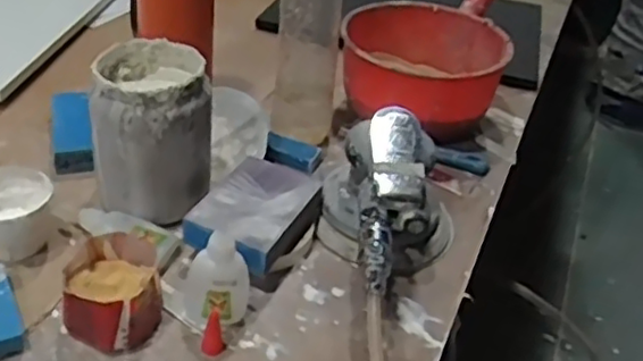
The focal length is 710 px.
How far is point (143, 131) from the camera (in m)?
0.518
